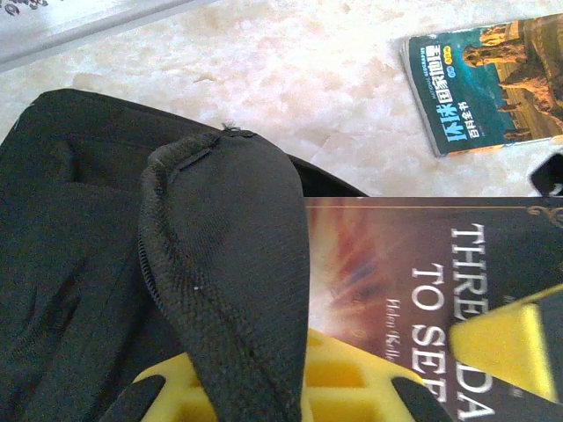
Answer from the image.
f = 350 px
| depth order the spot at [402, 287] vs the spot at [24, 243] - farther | spot at [24, 243] |
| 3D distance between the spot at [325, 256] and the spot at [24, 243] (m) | 0.239 |
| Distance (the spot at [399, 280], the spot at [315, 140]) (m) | 0.278 |
